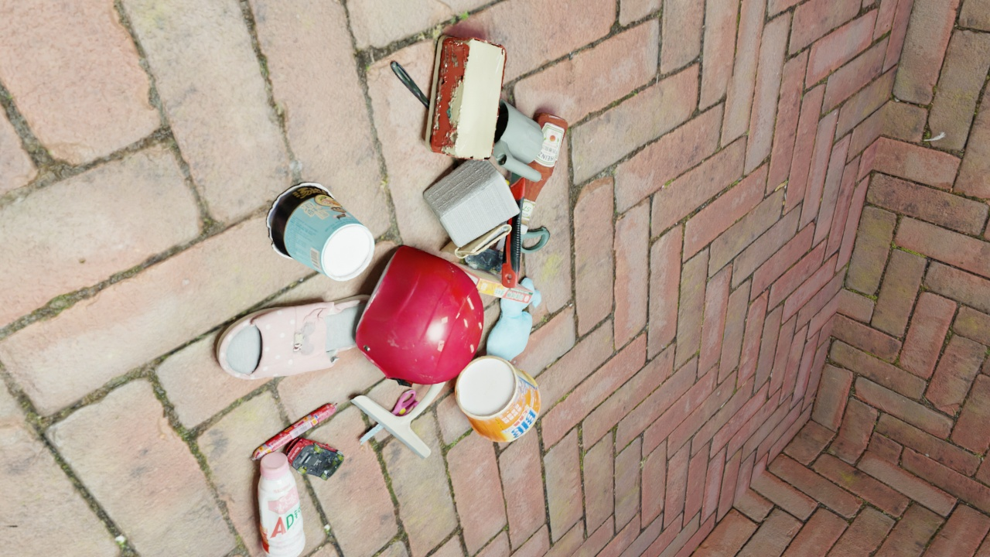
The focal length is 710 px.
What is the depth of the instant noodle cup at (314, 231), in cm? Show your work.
Edges: (277, 196), (359, 275)
Actual span across the view ~ 14.9 cm
Apparent span = sqrt((359 - 277)**2 + (275 - 196)**2) = 114 px
Distance = focal length * actual span / apparent span = 710 * 14.9 / 114 = 92.8 cm
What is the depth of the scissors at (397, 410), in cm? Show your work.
Edges: (413, 389), (361, 444)
Actual span across the view ~ 13.3 cm
Apparent span = sqrt((413 - 361)**2 + (444 - 389)**2) = 76 px
Distance = focal length * actual span / apparent span = 710 * 13.3 / 76 = 124.2 cm
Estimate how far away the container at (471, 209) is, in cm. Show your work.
Edges: (438, 221), (503, 177)
Actual span across the view ~ 12.3 cm
Apparent span = sqrt((503 - 438)**2 + (221 - 177)**2) = 78 px
Distance = focal length * actual span / apparent span = 710 * 12.3 / 78 = 112.0 cm
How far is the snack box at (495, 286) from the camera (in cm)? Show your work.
Edges: (459, 267), (532, 292)
Actual span across the view ~ 13.6 cm
Apparent span = sqrt((532 - 459)**2 + (292 - 267)**2) = 77 px
Distance = focal length * actual span / apparent span = 710 * 13.6 / 77 = 125.4 cm
